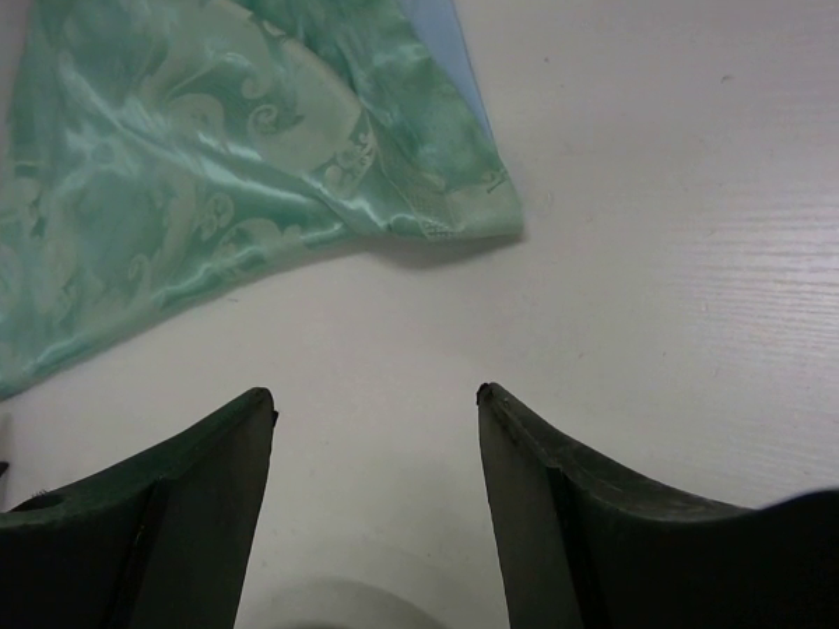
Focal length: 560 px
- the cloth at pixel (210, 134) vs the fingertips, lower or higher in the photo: higher
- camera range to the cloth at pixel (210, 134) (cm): 33
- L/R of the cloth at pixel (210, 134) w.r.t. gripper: left
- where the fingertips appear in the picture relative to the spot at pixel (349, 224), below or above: below
